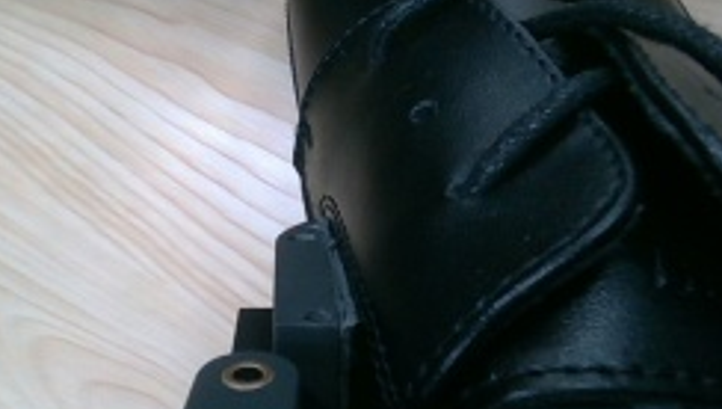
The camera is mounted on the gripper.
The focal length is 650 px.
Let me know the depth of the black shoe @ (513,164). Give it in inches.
3.1

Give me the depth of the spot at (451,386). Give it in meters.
0.068

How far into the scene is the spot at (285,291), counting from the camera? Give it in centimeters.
8.4

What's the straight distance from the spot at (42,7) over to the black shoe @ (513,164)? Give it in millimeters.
270

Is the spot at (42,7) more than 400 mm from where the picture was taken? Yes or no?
no

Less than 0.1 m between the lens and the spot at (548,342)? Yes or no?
yes

